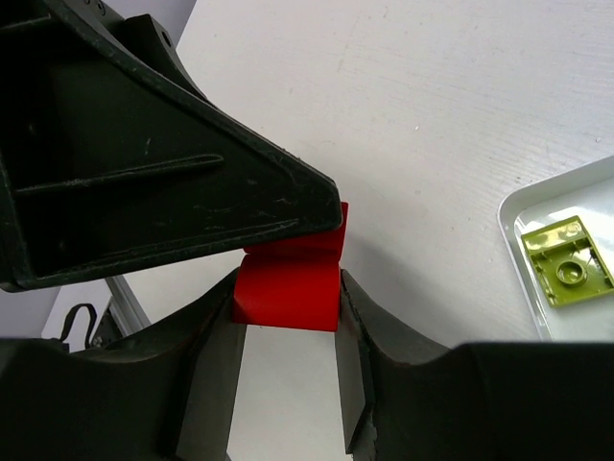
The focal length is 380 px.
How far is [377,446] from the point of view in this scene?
0.07m

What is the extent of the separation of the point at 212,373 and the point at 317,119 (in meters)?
0.33

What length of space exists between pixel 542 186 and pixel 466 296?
84 mm

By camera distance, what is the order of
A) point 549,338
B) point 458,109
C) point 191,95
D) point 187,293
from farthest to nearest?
point 187,293
point 458,109
point 549,338
point 191,95

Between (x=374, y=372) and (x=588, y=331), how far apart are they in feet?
0.68

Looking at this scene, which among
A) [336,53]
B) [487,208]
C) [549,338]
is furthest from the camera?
[336,53]

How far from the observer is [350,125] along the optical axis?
34.8 centimetres

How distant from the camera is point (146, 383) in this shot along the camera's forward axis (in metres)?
0.05

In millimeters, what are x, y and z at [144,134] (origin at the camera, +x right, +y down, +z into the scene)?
(-42, -26, 97)

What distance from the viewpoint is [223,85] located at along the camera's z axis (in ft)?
1.64

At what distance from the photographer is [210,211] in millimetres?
101

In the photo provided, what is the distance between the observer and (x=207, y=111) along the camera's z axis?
9.6cm

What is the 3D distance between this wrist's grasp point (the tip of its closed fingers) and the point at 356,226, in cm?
18.2

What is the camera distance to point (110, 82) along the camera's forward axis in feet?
0.31

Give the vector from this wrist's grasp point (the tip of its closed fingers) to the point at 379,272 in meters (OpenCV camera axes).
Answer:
(0.064, 0.012, 0.152)

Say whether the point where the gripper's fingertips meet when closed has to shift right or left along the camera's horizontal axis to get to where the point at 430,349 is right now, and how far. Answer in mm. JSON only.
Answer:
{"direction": "right", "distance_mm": 30}

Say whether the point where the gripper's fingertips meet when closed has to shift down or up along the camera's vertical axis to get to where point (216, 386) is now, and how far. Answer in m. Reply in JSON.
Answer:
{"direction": "down", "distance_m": 0.020}

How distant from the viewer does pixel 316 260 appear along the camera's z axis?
12.1 centimetres

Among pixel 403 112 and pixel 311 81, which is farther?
pixel 311 81

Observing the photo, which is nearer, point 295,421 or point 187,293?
point 295,421

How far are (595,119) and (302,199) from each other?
226 millimetres

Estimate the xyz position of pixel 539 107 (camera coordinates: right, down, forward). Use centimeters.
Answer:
(15.5, -8.6, 24.9)

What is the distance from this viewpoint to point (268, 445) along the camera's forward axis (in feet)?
1.11

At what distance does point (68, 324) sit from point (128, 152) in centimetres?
68.7

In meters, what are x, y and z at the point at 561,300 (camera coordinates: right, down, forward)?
(0.140, 0.035, 0.205)

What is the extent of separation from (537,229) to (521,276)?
3.1 cm
